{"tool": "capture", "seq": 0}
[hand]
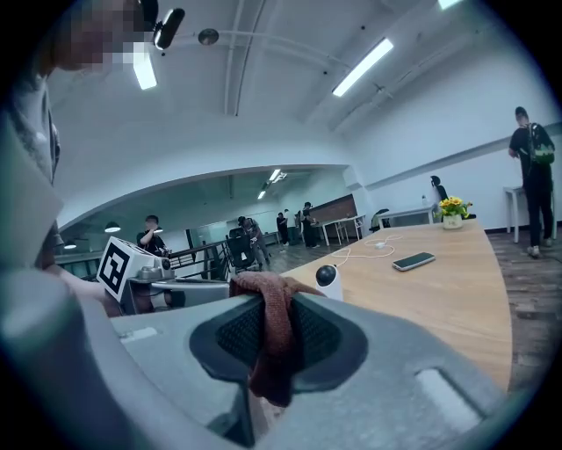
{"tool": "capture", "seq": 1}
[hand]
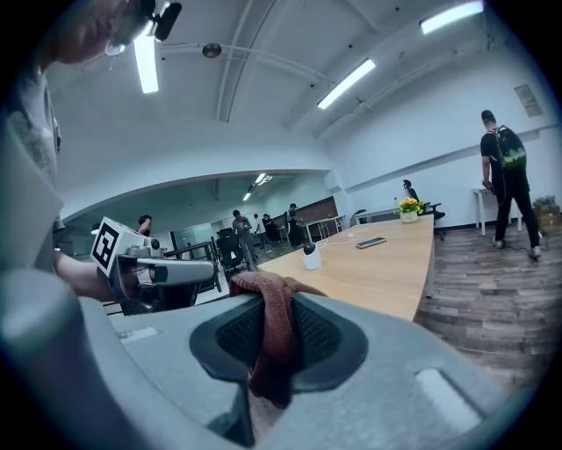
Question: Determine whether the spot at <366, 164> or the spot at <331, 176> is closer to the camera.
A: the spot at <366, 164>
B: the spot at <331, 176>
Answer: A: the spot at <366, 164>

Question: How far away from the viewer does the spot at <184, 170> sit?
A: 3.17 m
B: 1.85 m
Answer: B: 1.85 m

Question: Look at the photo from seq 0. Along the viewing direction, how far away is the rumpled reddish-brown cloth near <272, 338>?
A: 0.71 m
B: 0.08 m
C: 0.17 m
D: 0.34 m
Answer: B: 0.08 m

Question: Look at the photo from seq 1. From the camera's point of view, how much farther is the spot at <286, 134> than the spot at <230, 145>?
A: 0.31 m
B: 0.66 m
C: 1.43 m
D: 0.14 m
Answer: B: 0.66 m

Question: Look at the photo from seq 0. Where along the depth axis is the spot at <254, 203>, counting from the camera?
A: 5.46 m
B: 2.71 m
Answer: A: 5.46 m

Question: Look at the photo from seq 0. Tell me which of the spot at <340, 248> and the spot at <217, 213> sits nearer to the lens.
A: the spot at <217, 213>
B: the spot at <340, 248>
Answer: B: the spot at <340, 248>

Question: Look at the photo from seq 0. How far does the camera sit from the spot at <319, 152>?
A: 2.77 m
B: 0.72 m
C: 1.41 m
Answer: A: 2.77 m

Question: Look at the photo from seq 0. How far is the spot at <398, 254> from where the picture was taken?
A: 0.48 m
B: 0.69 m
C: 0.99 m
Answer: A: 0.48 m

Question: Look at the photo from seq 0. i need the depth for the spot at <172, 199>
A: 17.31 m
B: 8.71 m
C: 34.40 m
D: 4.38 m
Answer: D: 4.38 m

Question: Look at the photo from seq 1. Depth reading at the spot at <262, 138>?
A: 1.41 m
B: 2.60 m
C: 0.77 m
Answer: B: 2.60 m

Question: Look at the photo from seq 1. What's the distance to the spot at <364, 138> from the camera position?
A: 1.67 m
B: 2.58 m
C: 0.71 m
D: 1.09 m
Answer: B: 2.58 m

